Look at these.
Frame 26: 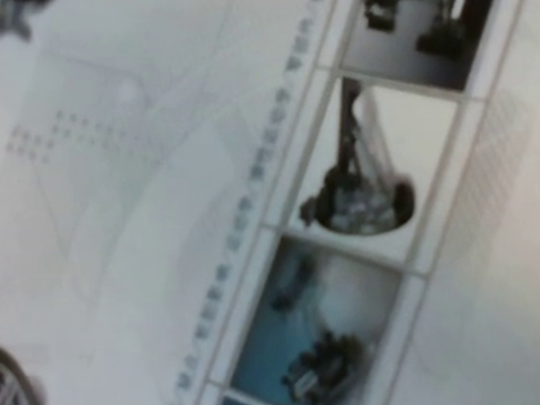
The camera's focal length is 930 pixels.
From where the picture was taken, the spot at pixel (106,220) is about 17.9 centimetres away.
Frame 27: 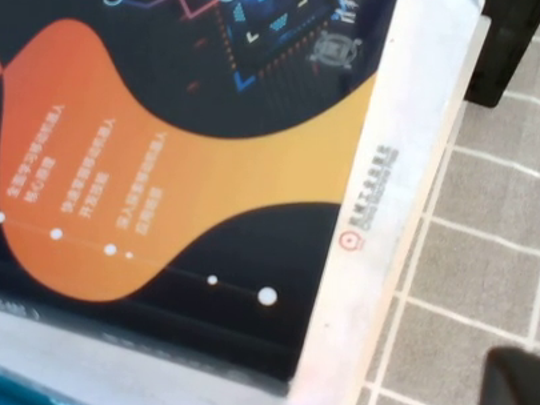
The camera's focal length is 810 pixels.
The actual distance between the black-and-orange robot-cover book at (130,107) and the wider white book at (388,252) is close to 8.7 centimetres.
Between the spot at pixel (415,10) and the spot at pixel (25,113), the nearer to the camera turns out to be the spot at pixel (25,113).
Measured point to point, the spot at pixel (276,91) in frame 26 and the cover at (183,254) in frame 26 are 3.4 centimetres apart.
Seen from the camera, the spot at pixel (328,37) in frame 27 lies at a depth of 25.7 centimetres.
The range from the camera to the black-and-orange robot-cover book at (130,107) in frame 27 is 23.7 centimetres.
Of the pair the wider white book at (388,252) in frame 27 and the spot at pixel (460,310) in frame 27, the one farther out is the spot at pixel (460,310) in frame 27.
